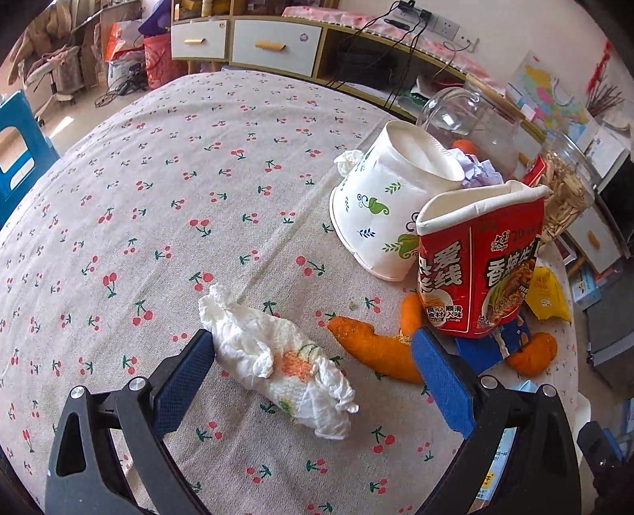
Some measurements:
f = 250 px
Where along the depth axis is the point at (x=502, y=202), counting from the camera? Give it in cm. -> Approximately 8 centimetres.
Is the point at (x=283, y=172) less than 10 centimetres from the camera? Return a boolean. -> False
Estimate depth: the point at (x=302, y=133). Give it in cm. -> Approximately 23 centimetres.
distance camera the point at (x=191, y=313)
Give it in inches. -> Approximately 5 inches.
